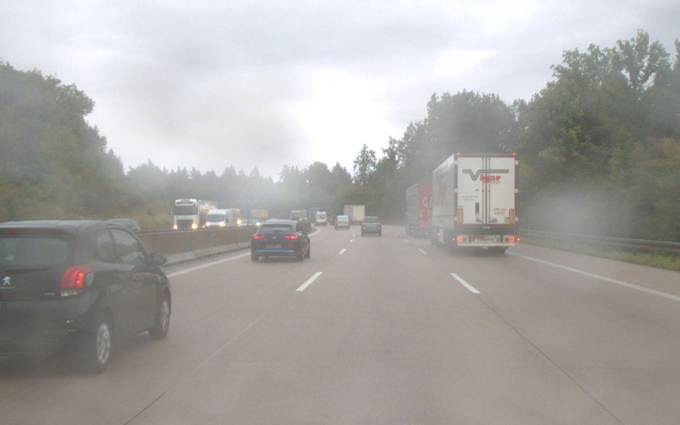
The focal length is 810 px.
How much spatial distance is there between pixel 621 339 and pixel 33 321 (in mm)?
6973

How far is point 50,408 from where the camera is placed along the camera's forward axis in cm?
614

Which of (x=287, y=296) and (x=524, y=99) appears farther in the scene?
(x=524, y=99)

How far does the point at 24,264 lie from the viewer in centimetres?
629

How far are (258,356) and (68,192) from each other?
3.35 meters

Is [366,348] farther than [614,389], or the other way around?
[366,348]

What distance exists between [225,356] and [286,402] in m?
2.30

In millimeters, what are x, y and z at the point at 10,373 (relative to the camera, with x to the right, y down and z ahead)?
(-2388, 1112, 6062)

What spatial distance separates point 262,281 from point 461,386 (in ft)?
40.6

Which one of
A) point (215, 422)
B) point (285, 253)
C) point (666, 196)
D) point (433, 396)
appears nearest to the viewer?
point (215, 422)

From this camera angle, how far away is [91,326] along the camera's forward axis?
633 cm

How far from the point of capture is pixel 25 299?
623 cm

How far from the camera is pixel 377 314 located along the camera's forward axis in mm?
12859

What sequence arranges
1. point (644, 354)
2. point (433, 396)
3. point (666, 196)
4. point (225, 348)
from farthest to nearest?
point (666, 196)
point (225, 348)
point (644, 354)
point (433, 396)

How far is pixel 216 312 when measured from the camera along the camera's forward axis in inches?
529

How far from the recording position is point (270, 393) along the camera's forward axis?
7.18 meters

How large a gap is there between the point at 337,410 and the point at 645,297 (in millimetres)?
10719

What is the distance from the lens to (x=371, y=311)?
13.3m

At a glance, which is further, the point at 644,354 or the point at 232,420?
the point at 644,354

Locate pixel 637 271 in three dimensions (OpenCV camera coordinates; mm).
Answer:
(8472, 1617, 22466)

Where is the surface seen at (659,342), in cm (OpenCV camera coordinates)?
(402, 157, 992)

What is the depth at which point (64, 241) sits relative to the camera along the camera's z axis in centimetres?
628

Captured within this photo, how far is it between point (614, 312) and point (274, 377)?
724cm
